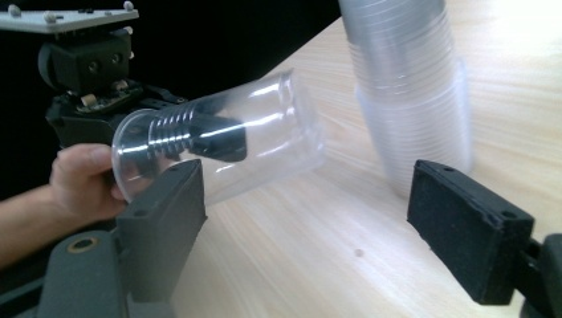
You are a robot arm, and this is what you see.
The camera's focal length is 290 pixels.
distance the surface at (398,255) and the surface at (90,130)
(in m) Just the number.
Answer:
0.230
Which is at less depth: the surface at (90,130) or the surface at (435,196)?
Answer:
surface at (435,196)
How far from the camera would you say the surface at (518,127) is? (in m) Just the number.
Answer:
0.237
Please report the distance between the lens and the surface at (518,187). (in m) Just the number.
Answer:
0.204
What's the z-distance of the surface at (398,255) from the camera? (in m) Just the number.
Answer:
0.208
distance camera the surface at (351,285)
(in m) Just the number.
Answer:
0.208
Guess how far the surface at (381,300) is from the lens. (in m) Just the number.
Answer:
0.192
